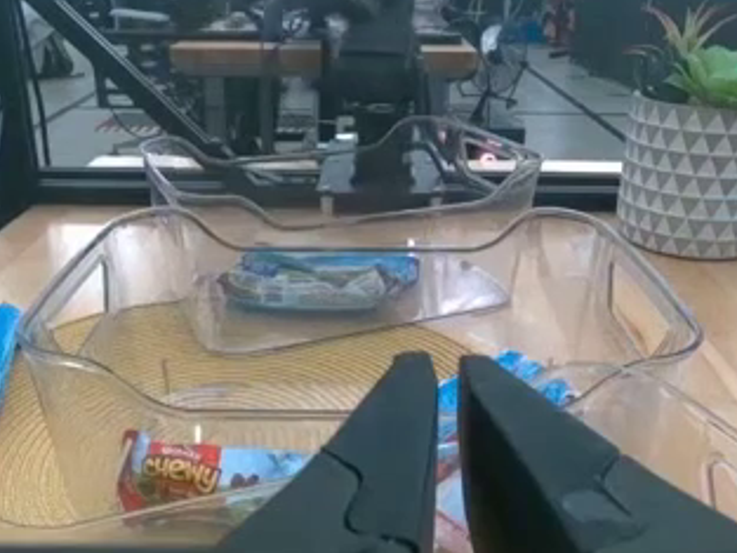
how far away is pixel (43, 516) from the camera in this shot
34.0cm
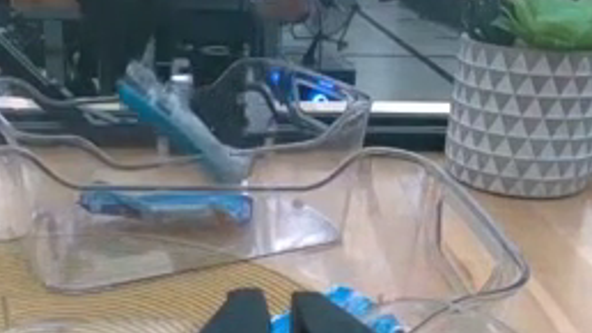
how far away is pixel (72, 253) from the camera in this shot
49.3cm
